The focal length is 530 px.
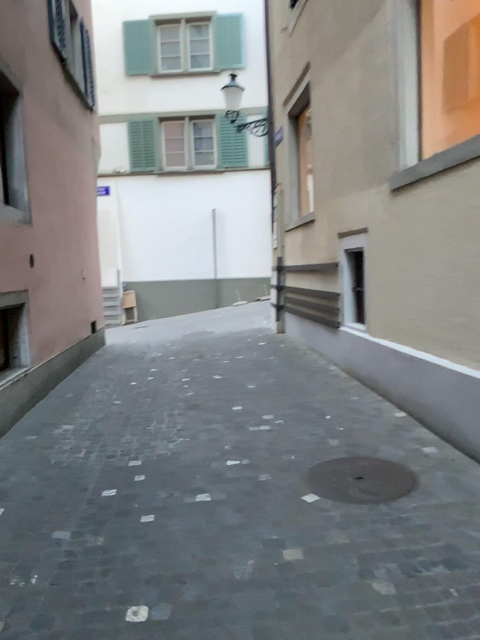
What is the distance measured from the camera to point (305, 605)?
86.8 inches

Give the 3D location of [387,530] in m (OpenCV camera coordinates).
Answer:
(0.76, 1.11, 2.72)

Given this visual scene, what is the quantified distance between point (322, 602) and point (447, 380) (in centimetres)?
219

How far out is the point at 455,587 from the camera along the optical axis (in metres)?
2.25

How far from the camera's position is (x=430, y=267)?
4.22 metres

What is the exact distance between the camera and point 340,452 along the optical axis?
12.5ft

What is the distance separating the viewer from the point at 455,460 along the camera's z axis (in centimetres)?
354

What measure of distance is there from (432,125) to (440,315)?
1.62 meters

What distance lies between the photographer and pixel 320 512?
2.96m

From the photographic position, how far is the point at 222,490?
3320 mm

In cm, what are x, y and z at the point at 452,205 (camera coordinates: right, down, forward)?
(153, -77, 381)

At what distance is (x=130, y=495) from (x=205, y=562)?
0.94m

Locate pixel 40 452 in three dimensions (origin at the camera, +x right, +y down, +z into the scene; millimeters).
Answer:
(-1520, 1066, 4070)

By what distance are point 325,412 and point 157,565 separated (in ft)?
8.30

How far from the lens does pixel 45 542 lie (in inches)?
110

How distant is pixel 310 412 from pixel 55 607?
9.59 ft

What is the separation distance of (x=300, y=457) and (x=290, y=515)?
83 cm

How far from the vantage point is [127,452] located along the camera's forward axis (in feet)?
13.3
